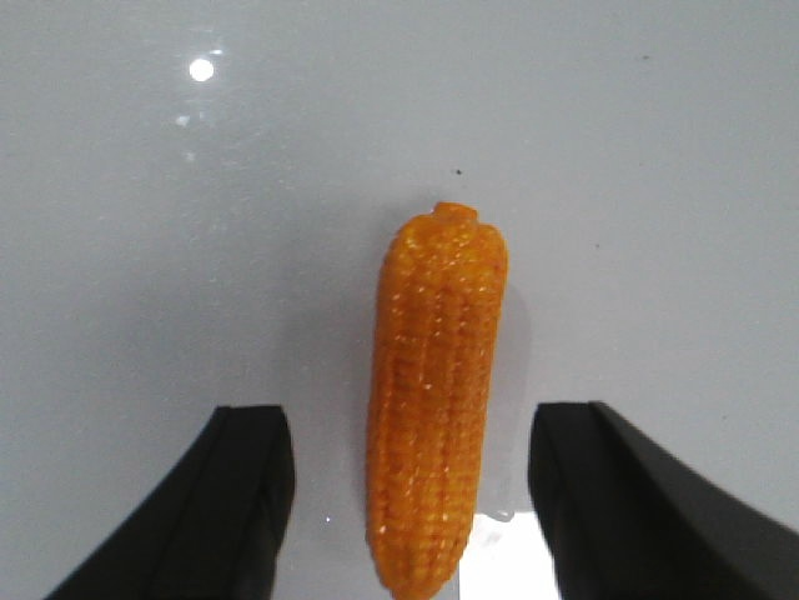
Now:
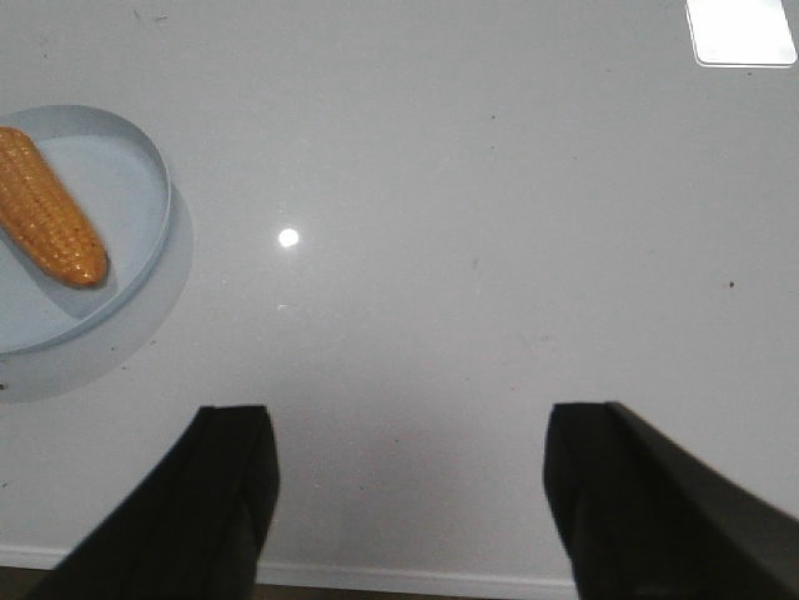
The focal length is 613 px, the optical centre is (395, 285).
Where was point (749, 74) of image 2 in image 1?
out of view
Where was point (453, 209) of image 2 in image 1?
hidden
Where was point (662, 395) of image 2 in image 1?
out of view
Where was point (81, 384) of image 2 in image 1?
out of view
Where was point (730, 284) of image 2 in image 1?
out of view
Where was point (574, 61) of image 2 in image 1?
[583, 40]
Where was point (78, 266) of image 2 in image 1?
out of view
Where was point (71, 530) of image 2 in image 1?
out of view
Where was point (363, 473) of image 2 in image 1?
out of view
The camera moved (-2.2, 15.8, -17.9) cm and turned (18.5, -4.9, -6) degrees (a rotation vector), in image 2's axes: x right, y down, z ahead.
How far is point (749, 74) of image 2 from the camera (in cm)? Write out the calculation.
Match in image 1: out of view, so can't triangulate
Depth by eye ≈ 44.4 cm
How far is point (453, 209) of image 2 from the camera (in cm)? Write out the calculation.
Match in image 1: hidden, so can't triangulate
Depth by eye ≈ 40.2 cm
